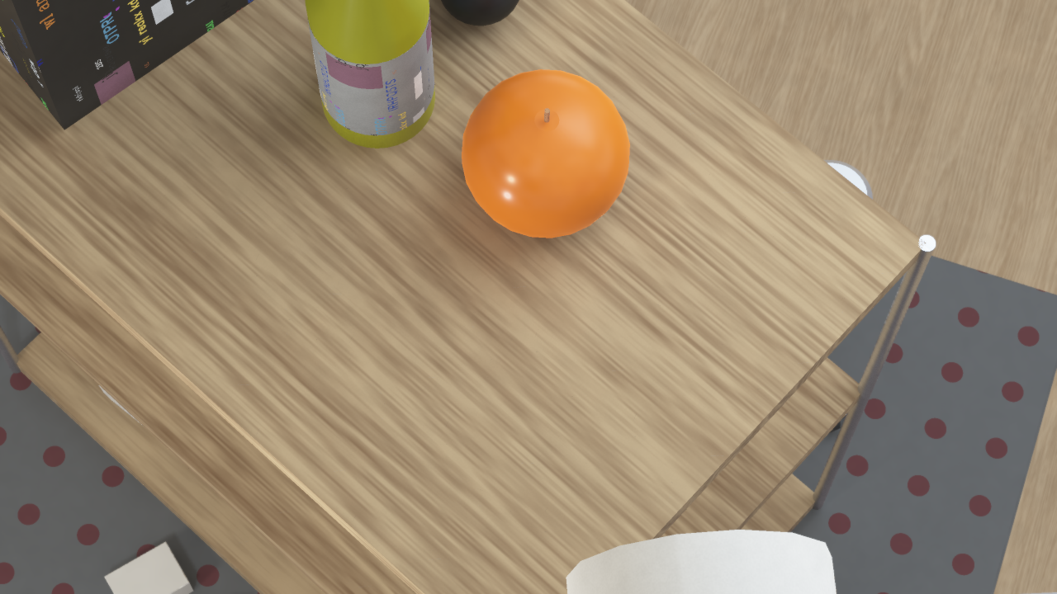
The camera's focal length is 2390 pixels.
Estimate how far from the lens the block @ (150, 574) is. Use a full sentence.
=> The estimated depth of the block @ (150, 574) from the camera is 154 centimetres.
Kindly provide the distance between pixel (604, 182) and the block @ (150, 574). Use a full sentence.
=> distance from pixel (604, 182) to the block @ (150, 574) is roughly 56 centimetres
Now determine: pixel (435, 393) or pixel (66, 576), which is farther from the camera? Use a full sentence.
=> When pixel (435, 393) and pixel (66, 576) are compared by camera distance, the farther is pixel (66, 576).
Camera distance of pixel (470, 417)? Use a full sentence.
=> Pixel (470, 417) appears at a camera distance of 113 centimetres.
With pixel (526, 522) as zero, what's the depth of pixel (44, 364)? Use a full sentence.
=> Subtracting the depth of pixel (526, 522) from that of pixel (44, 364) gives 49 centimetres.
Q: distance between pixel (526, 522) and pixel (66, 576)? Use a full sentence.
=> From pixel (526, 522) to pixel (66, 576) it is 55 centimetres.
